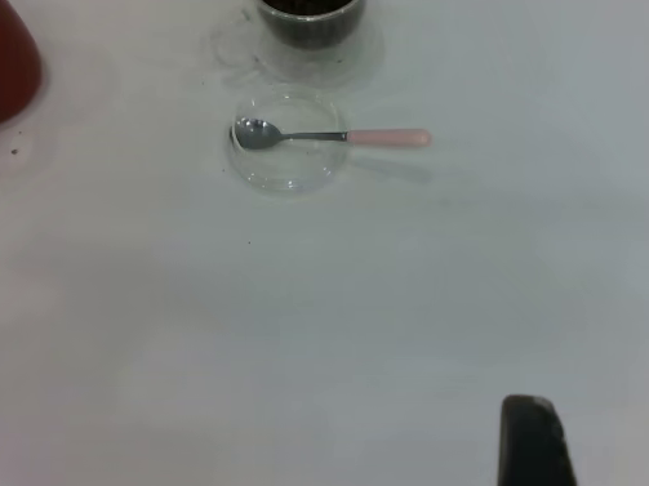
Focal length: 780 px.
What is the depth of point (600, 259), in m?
0.518
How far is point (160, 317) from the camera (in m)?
0.494
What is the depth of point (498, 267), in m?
0.514
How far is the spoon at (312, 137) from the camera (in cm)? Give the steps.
Actual size ≈ 13.8 cm
Edge pixels: (231, 132), (427, 145)
Size in the image = √((427 − 231)² + (145 − 132)²) = 196 px
Depth = focal length × actual size / size in the image = 780 × 13.8 / 196 = 54.9 cm
